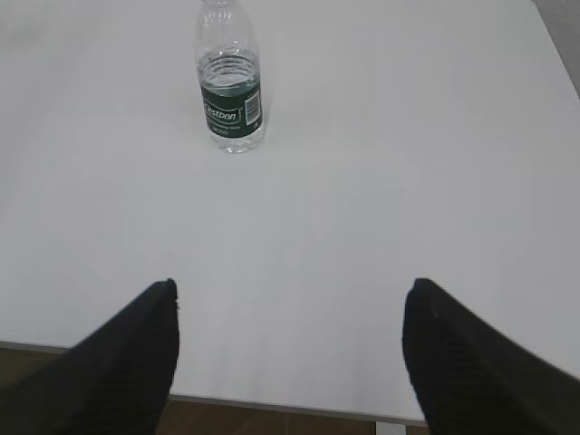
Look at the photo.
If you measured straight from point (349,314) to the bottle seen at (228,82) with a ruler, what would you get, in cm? 22.5 cm
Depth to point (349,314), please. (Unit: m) 0.357 m
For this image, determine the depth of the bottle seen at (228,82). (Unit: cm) 39.6 cm
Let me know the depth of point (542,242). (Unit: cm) 40.0 cm
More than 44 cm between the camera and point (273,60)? yes
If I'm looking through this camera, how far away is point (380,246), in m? 0.396 m
